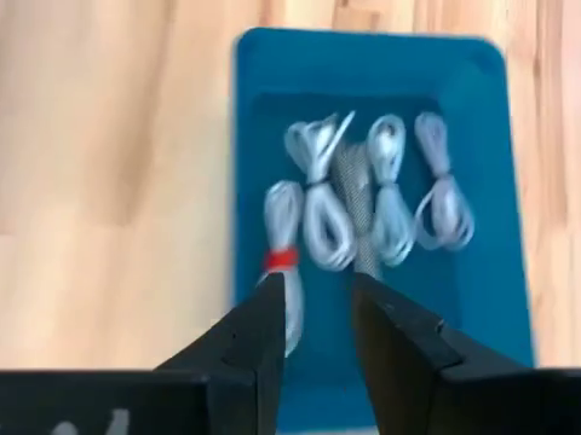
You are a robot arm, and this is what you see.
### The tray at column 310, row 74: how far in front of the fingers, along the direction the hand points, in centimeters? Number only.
21.3

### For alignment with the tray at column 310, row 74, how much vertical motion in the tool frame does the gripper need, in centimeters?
up: 5.6

